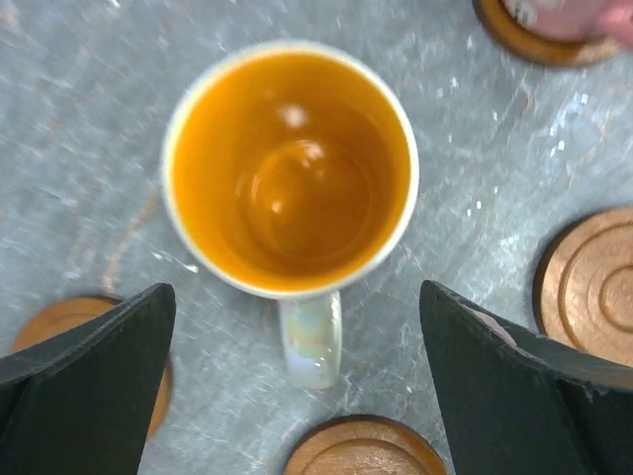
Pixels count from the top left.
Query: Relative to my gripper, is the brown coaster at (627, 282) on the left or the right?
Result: To grasp the brown coaster at (627, 282), the jaws have to slide right.
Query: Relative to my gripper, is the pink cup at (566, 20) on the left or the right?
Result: To grasp the pink cup at (566, 20), the jaws have to slide right.
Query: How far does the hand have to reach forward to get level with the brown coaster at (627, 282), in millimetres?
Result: The approach-axis offset between the TCP and the brown coaster at (627, 282) is 56 millimetres.
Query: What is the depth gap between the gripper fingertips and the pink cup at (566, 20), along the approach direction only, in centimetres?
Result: Projected onto the approach axis, the distance from the fingertips to the pink cup at (566, 20) comes to 15 centimetres.
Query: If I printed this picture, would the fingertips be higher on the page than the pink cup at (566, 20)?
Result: No.
